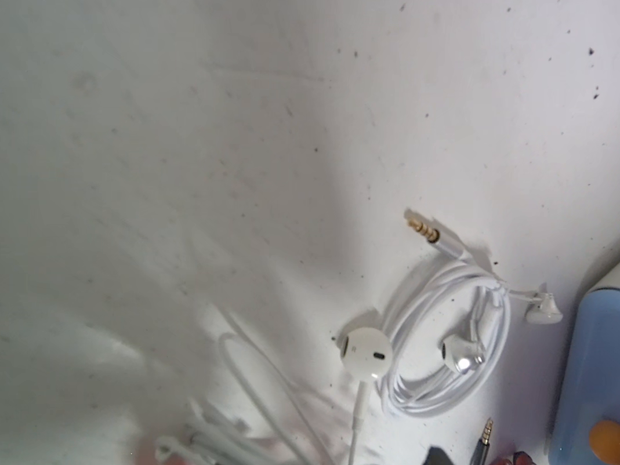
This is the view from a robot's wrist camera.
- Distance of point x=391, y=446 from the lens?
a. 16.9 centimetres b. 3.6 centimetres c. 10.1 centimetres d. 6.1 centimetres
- a. 16.9 centimetres
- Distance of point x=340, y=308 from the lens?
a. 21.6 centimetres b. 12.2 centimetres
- b. 12.2 centimetres
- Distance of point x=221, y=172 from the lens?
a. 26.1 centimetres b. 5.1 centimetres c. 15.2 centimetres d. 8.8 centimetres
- d. 8.8 centimetres
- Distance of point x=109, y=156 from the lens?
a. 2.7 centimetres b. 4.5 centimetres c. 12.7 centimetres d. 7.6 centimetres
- d. 7.6 centimetres
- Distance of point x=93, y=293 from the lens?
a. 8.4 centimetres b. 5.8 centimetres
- a. 8.4 centimetres
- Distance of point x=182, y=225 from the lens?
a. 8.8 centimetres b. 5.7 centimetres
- a. 8.8 centimetres
